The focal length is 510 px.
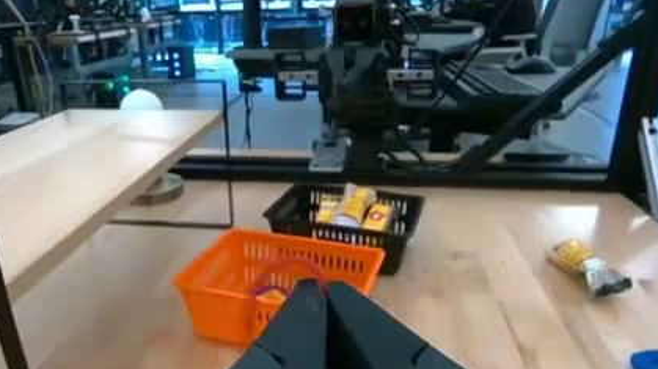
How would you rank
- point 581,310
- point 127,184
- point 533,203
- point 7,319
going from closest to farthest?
point 7,319, point 127,184, point 581,310, point 533,203

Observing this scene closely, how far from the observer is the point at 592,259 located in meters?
0.503

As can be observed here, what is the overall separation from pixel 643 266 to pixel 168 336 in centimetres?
48.7

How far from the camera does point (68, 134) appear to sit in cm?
48.0

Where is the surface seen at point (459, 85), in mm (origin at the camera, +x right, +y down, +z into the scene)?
(249, -191, 1029)

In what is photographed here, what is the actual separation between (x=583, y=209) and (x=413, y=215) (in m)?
0.272

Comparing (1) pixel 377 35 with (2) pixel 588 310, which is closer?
(2) pixel 588 310

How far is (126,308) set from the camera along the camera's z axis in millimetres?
457

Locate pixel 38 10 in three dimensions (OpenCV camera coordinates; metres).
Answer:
(-2.146, -1.293, 3.585)

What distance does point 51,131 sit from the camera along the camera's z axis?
494mm

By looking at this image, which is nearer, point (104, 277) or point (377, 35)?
point (104, 277)

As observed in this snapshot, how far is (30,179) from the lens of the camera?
354 millimetres

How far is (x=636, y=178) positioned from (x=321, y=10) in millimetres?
810

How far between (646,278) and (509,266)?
128 millimetres

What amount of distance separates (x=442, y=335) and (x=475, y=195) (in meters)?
0.352

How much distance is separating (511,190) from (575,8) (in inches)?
113.01

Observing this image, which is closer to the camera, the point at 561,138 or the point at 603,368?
the point at 603,368

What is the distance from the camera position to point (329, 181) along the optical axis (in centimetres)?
79.2

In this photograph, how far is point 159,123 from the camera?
1.728 feet

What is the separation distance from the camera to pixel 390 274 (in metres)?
0.531

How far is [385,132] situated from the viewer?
78.6cm

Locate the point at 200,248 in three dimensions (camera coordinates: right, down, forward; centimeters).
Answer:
(-15.0, 7.5, 57.7)

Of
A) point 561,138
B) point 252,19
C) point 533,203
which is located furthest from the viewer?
point 252,19
